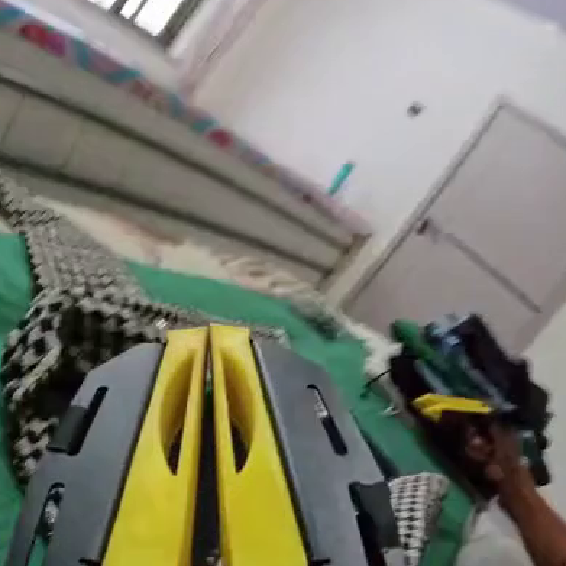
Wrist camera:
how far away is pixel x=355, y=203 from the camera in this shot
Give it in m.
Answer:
2.894 m.
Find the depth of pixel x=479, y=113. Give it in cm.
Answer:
259.3 cm.
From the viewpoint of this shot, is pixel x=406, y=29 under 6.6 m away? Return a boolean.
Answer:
True
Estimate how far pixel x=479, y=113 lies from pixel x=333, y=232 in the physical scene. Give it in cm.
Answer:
136.8 cm.
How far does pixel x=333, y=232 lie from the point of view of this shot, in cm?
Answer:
258.2 cm.
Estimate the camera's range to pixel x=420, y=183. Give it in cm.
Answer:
271.6 cm.
